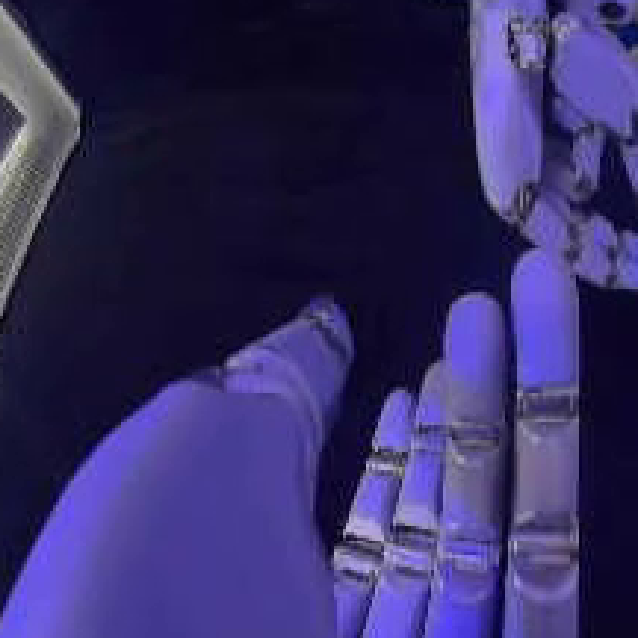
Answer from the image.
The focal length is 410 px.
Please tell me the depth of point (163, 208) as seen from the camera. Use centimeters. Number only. 111.3
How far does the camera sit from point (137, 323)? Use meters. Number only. 0.959
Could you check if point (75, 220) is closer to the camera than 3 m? Yes
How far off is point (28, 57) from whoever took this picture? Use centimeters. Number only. 134.0
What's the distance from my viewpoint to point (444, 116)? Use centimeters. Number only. 98.6
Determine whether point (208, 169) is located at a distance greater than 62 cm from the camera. Yes
